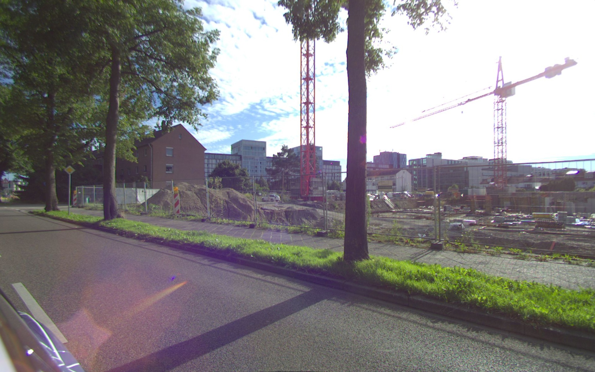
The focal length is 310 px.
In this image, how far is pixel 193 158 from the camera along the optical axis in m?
54.3

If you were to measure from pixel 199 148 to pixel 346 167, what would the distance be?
174 ft

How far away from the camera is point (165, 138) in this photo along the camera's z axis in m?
50.6

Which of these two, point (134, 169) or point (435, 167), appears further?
point (134, 169)

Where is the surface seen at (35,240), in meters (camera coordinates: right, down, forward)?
(-8.12, 1.70, 9.77)

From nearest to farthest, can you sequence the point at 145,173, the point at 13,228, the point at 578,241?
the point at 13,228
the point at 578,241
the point at 145,173

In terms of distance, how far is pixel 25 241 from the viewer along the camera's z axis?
9.35 metres

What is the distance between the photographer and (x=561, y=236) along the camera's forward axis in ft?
78.3

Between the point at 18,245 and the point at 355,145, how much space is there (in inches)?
378

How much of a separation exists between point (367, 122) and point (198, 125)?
13005 mm

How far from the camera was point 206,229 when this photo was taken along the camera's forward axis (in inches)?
466

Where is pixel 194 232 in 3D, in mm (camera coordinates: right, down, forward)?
(-3261, 1525, 10273)

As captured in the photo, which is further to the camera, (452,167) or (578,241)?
(578,241)

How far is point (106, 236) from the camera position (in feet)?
35.9

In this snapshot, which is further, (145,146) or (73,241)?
(145,146)

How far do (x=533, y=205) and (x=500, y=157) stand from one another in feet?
83.2

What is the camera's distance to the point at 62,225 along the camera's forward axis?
47.2ft

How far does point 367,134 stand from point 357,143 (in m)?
0.30

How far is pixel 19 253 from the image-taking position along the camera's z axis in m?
7.48

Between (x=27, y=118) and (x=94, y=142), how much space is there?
178 inches

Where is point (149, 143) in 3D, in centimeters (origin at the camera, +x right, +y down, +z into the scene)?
(-2275, -645, 4900)

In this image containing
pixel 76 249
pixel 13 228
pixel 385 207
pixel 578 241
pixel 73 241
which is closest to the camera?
pixel 76 249

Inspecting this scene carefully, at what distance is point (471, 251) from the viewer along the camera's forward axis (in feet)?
77.7
